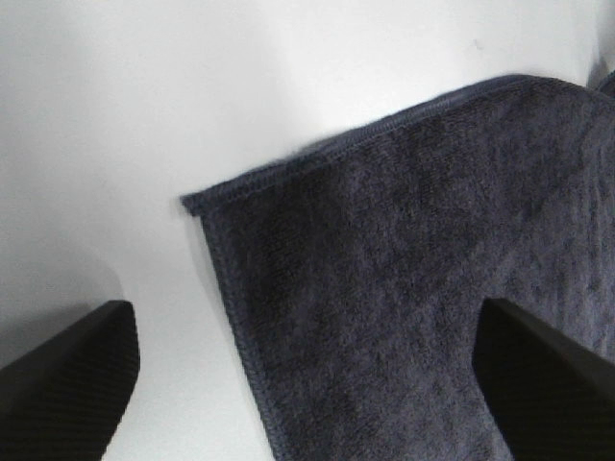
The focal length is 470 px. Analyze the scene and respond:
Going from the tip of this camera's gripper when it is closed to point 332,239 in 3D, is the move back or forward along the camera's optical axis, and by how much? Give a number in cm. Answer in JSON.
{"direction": "forward", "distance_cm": 4.2}

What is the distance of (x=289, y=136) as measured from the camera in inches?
5.95

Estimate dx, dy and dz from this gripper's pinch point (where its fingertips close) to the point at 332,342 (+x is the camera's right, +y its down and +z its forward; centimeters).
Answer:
(0.9, 1.4, 4.3)

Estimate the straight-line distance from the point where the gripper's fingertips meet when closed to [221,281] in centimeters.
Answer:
3.1

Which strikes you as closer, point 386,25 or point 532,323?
point 532,323

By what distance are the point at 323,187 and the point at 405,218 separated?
0.043 metres

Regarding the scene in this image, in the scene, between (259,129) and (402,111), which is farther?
(402,111)

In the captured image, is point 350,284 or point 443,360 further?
point 443,360

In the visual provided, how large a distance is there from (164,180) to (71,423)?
6.0 centimetres

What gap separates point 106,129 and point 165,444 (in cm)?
8.4

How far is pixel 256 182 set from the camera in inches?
5.63

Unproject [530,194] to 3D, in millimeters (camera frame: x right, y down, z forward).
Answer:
(115, -8, 244)

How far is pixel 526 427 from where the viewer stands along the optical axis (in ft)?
0.325

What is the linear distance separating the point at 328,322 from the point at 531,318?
0.072 metres

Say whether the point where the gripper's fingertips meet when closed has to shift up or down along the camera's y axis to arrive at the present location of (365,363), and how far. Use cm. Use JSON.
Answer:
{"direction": "down", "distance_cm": 2.5}

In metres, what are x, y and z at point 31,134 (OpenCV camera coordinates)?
(-0.061, -0.017, 0.106)

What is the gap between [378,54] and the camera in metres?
0.173

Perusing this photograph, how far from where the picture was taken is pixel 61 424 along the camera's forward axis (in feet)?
0.282

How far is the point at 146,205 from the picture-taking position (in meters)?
0.123

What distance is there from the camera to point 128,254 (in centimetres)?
12.0

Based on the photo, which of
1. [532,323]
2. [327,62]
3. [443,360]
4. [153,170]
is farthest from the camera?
[443,360]

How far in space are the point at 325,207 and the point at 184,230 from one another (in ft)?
0.166

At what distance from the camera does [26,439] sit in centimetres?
7.5

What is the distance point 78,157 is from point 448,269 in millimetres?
151

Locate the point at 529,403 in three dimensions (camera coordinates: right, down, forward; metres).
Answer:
(0.045, 0.039, 0.097)

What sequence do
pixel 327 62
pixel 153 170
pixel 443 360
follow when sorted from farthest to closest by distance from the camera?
pixel 443 360 → pixel 327 62 → pixel 153 170

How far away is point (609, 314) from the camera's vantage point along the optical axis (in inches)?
12.32
